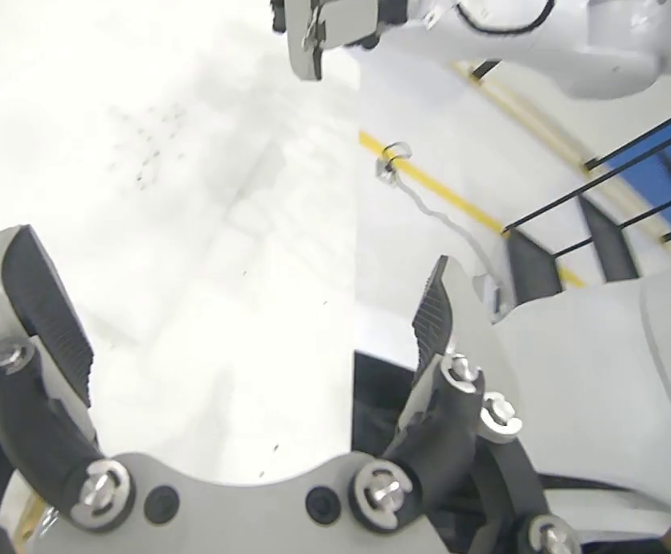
closest to lens, pixel (x=534, y=265) or pixel (x=166, y=122) - pixel (x=166, y=122)
z offset pixel (x=415, y=127) from pixel (x=287, y=10) - 210.8 centimeters
depth to pixel (x=423, y=86) - 267.6 centimeters
pixel (x=546, y=451) camera distance - 39.7 centimeters
pixel (x=227, y=358) camera distance - 27.7 centimeters
